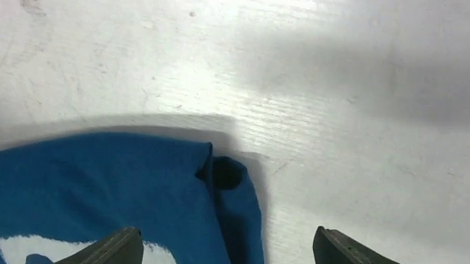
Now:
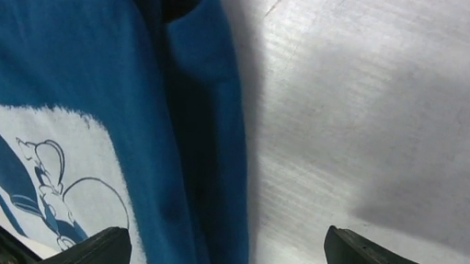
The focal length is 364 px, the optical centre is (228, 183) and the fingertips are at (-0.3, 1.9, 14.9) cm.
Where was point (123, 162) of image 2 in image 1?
out of view
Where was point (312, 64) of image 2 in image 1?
[301, 198]
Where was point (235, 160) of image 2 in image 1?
[260, 257]
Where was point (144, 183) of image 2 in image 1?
out of view
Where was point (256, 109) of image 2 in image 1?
[267, 224]
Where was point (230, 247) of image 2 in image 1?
out of view
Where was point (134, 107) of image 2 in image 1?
[205, 240]
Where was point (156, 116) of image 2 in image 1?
[218, 243]
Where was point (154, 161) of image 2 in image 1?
out of view
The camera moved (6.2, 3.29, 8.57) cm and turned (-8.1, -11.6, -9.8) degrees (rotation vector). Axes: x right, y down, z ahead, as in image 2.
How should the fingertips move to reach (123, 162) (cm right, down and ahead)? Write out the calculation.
Match in image 1: out of view, so can't triangulate
Estimated depth ≈ 16.6 cm
Right of the camera = (x − centre x) × depth ÷ focal length = (123 − 228) × 16.6 ÷ 364 = -4.8 cm
Down from the camera = (y − centre y) × depth ÷ focal length = (162 − 183) × 16.6 ÷ 364 = -1.0 cm
From the fingertips = (right, down, depth) − fingertips = (-4.8, -1.0, 16.6) − (-0.3, 1.9, 14.9) = (-4.5, -2.9, 1.7) cm
Is that point where the fingertips would close? no
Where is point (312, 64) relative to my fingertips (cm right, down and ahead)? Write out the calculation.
Match in image 1: (301, 198)
Lens distortion: small
With the camera's turn undone = (301, 198) rotated by (8.1, 11.6, 9.8) degrees = (383, 165)
Disparity in y = 165 − 64 = 101 px
Pixels from centre = 165 − 183 = -18 px
Depth = (focal length × move down − pixels from centre × move ahead) ÷ disparity = (364 × 3.29 − (-18) × 8.57) ÷ 101 = (1197.56 − (-154.26)) ÷ 101 = 1351.82 ÷ 101 = 13.4 cm
Right of the camera = (x − centre x) × depth ÷ focal length = (312 − 228) × 13.4 ÷ 364 = 3.1 cm
Down from the camera = (y − centre y) × depth ÷ focal length = (64 − 183) × 13.4 ÷ 364 = -4.4 cm
From the fingertips = (right, down, depth) − fingertips = (3.1, -4.4, 13.4) − (-0.3, 1.9, 14.9) = (3.4, -6.3, -1.5) cm
Is that point where the fingertips would close? no
